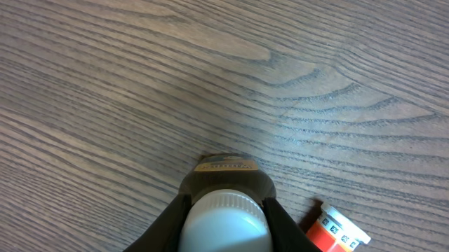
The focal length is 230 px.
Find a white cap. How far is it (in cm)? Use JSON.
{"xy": [225, 227], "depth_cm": 6.9}
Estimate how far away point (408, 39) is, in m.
0.17
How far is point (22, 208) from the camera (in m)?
0.19
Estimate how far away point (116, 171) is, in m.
0.18
